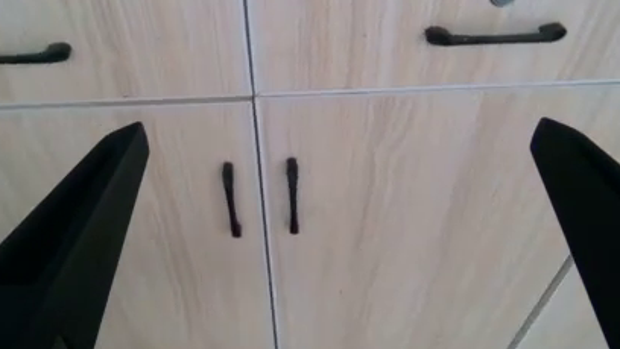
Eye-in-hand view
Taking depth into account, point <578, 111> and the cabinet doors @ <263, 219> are 0.370 m apart.
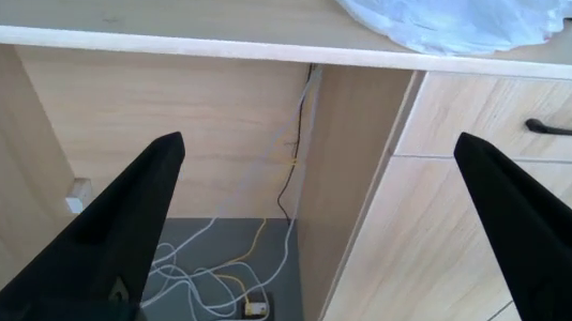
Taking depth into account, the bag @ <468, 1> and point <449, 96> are 0.117 m apart.
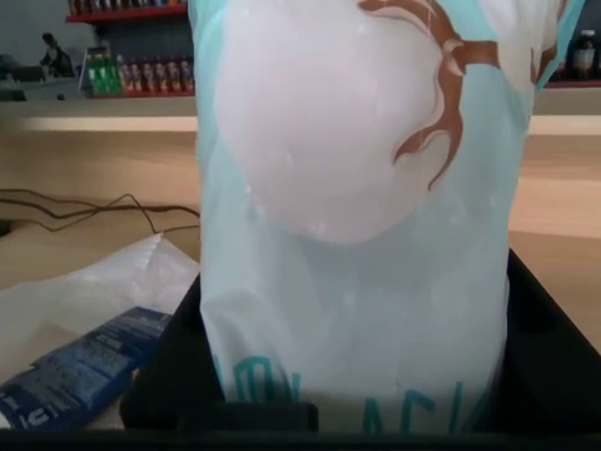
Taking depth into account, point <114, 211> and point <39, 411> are 0.465 m apart.
